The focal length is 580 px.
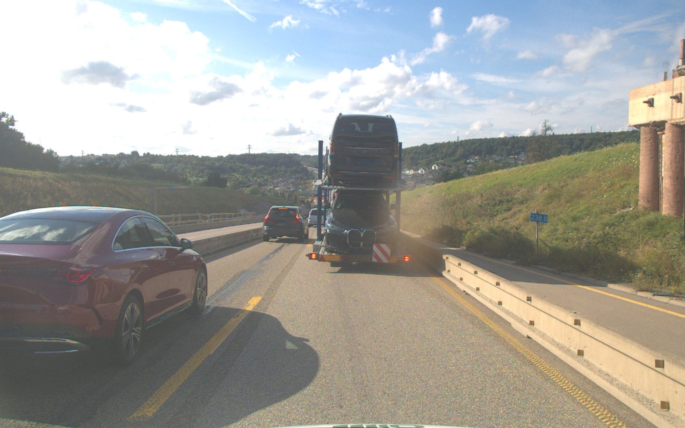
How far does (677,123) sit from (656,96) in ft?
4.92

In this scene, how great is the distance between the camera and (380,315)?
27.8ft

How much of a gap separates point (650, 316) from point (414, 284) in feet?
14.9

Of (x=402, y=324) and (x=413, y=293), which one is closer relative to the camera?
(x=402, y=324)

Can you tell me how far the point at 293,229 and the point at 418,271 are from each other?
12259 millimetres

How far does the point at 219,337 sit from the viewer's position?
22.3ft

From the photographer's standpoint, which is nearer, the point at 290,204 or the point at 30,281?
the point at 30,281

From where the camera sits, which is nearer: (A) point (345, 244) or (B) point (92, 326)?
(B) point (92, 326)

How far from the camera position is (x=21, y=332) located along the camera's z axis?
385cm

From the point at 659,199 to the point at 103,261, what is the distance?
782 inches

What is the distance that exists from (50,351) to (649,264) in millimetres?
12000

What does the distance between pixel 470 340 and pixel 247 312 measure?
3.39m

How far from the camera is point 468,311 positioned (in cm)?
874

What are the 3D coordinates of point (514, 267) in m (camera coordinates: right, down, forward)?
(4.54, 1.48, 15.72)

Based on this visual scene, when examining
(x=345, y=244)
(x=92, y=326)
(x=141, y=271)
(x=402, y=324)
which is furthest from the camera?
(x=345, y=244)

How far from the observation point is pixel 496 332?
24.0 ft

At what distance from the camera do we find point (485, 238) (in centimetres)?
2202

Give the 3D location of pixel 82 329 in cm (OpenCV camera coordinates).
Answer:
(-205, 87, 445)

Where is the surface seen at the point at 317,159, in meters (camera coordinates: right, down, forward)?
(-0.77, -1.21, 14.45)

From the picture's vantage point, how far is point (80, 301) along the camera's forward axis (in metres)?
4.57

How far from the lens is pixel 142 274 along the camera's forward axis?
5.83 meters

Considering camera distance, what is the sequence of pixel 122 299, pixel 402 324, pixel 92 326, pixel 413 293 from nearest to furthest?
pixel 92 326
pixel 122 299
pixel 402 324
pixel 413 293

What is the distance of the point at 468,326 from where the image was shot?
25.0 feet
